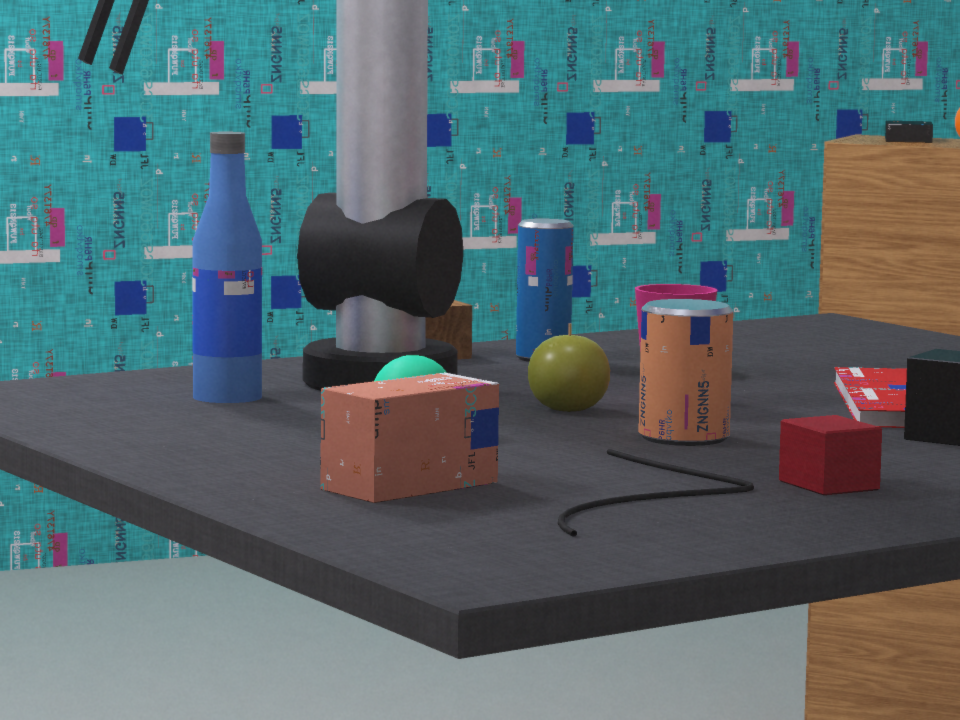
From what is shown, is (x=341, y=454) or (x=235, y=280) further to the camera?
(x=235, y=280)

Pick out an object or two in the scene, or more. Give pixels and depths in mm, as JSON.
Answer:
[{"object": "can", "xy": [543, 282], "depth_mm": 2554}, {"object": "block", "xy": [830, 454], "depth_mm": 1959}]

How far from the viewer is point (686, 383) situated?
2140mm

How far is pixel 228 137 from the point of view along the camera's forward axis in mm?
2298

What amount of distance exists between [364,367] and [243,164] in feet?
0.682

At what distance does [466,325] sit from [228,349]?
13.36 inches

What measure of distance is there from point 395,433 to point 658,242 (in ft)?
13.430

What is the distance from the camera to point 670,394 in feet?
7.035

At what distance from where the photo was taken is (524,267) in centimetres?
256.1

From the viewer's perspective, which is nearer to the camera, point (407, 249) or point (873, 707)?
point (407, 249)

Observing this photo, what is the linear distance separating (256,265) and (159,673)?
2.548 m

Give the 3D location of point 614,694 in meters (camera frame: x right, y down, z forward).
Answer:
(0.234, 0.581, 4.664)

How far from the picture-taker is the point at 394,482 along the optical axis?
192.2 cm

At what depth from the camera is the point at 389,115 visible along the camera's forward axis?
235.2cm

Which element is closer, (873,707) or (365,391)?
(365,391)

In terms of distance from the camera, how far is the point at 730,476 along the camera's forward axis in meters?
2.029

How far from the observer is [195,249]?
231.3 cm

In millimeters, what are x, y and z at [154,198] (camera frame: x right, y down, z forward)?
(-669, -332, 5514)
